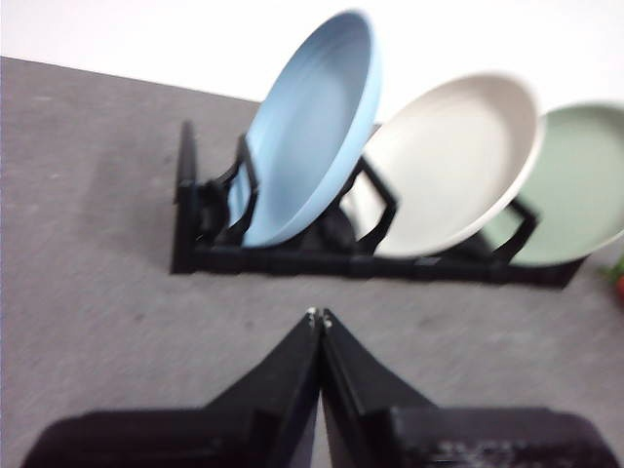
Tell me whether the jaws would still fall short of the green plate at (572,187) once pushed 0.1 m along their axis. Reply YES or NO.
YES
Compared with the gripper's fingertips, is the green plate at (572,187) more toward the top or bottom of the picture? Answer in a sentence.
The green plate at (572,187) is nearer the top of the picture than the gripper's fingertips.
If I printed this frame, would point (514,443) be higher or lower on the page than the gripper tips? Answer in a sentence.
Point (514,443) is lower in the frame.
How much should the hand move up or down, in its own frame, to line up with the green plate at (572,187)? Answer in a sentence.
The up/down move of the end effector in its own frame that lines it up with the green plate at (572,187) is 0.045 m down.
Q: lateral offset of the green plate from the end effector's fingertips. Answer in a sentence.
With respect to the gripper tips, the lateral displacement of the green plate is 0.265 m right.
